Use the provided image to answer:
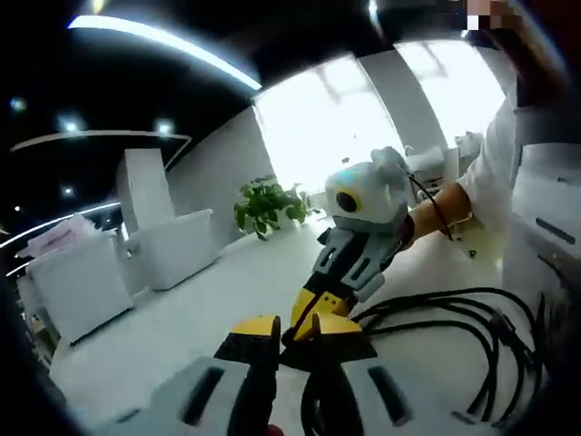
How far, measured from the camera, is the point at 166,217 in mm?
2451

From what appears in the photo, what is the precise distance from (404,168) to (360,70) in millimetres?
2816

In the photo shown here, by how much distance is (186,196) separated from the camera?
3.536 meters

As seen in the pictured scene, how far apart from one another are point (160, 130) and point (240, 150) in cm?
144.1

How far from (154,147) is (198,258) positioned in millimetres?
3361

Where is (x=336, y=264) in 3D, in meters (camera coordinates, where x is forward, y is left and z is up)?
(0.186, -0.040, -0.044)

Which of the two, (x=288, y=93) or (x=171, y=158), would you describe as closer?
(x=288, y=93)

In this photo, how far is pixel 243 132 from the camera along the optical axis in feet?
9.068

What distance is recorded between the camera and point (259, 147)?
2.717 metres

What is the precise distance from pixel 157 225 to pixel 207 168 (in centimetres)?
304.6

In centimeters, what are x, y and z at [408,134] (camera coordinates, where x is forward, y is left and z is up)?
(190.3, -139.2, 107.0)

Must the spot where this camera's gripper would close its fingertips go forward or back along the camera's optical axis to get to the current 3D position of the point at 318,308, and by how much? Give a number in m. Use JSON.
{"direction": "forward", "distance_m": 0.031}

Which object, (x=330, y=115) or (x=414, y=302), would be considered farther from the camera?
(x=330, y=115)

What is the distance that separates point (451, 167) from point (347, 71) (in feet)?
6.173

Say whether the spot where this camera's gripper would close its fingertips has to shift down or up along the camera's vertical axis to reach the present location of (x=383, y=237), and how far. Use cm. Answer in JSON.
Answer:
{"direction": "up", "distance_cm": 3.4}

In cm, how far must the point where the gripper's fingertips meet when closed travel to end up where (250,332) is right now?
5.2

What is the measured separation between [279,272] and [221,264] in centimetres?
41.6

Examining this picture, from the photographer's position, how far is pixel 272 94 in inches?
97.45

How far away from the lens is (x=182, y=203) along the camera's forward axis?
3.637m

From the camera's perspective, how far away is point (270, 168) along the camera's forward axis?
2712mm

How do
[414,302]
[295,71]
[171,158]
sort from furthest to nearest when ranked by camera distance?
[171,158] > [295,71] > [414,302]

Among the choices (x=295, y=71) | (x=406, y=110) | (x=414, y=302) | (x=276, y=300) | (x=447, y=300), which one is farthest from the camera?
(x=295, y=71)

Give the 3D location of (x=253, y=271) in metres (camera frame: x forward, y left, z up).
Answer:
(0.497, 0.117, -0.135)

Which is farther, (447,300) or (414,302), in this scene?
(414,302)

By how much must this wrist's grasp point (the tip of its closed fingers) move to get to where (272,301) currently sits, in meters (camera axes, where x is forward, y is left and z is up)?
(0.164, 0.036, -0.078)

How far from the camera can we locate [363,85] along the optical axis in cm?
198.4

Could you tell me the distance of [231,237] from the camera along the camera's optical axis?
126.99 inches
